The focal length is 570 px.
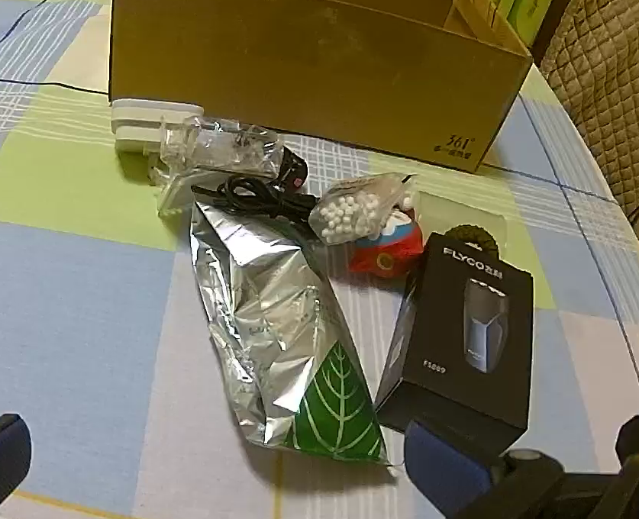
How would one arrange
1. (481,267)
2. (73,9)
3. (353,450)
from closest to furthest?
(353,450) < (481,267) < (73,9)

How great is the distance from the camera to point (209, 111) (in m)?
0.450

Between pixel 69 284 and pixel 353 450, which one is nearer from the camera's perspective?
pixel 353 450

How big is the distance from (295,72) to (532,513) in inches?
15.62

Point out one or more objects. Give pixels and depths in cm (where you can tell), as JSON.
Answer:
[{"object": "foil pouch", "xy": [284, 334], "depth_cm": 28.6}, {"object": "red toy", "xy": [387, 250], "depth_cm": 35.9}, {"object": "black Flyco shaver box", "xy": [463, 342], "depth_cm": 31.1}, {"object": "open cardboard box", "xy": [311, 52], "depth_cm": 41.4}, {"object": "black cable", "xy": [257, 197]}]

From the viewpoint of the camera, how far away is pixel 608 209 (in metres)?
0.562

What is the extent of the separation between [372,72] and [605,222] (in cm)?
29.8

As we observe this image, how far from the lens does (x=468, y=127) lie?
475mm

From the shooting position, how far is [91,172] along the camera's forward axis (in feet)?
1.251

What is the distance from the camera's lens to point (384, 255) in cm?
36.1

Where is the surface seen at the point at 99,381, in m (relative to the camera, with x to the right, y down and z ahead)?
(-0.115, 0.065, 0.279)

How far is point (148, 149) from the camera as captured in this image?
378 millimetres

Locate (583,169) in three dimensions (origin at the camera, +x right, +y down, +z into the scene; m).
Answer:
(0.307, -0.104, 0.601)

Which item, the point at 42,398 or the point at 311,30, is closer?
the point at 42,398

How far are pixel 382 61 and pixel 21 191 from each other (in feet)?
0.934

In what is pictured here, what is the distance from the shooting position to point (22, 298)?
29.6cm

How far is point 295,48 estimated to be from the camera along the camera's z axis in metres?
0.411

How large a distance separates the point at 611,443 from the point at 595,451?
0.79 inches
